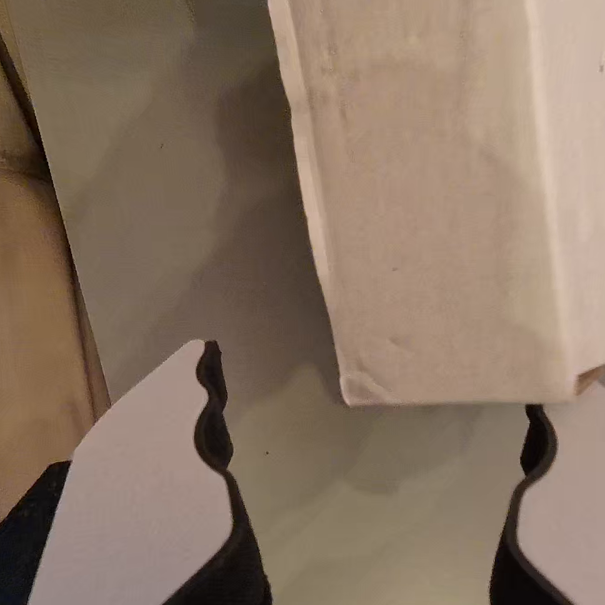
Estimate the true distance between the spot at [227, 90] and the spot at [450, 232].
around 15.6 cm

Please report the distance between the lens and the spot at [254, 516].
around 21.2 cm

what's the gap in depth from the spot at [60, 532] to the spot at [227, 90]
around 14.9 cm

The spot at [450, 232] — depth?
around 9.4 cm

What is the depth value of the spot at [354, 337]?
around 10.8 cm

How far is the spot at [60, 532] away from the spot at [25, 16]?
around 23.0 cm

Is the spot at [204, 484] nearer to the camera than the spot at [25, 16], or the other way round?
the spot at [204, 484]

